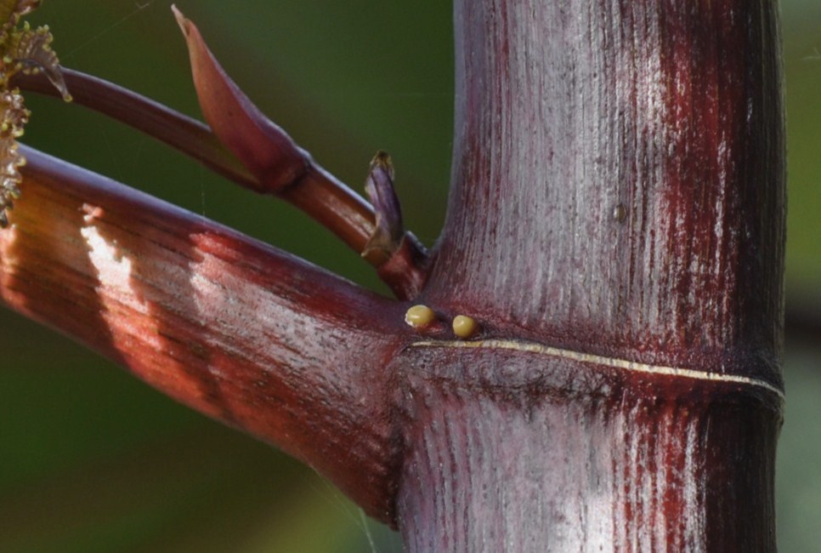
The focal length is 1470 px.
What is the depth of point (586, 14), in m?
0.101
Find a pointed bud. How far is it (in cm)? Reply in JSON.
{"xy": [240, 120], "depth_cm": 11.1}
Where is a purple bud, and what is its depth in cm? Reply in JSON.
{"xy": [383, 206], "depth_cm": 11.1}
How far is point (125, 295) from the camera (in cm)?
11.1
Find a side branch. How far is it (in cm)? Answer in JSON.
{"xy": [225, 163], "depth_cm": 11.8}
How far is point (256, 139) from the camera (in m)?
0.112
